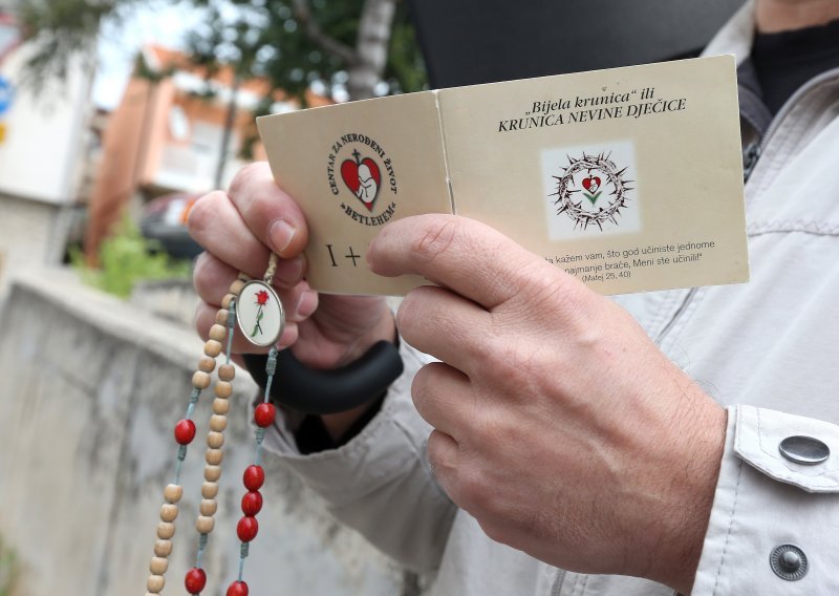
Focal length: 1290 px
**Question:** Work out how far the oval rosary medal @ (260, 314) is from the camera's viewpoint. Give it in cm.
**Answer:** That's 53.6 centimeters.

**Question:** What's the actual width across the oval rosary medal @ (260, 314)? Give it in cm.
**Answer:** My estimate is 2.0 centimeters.

**Question:** How far from the camera would you say the open booklet @ (531, 173) is? Give it in cm.
**Answer:** 47.0 centimeters, roughly.

**Question:** Going by actual dimensions, which is the bigger object here, the open booklet @ (531, 173) or the oval rosary medal @ (260, 314)?
**Answer:** The open booklet.

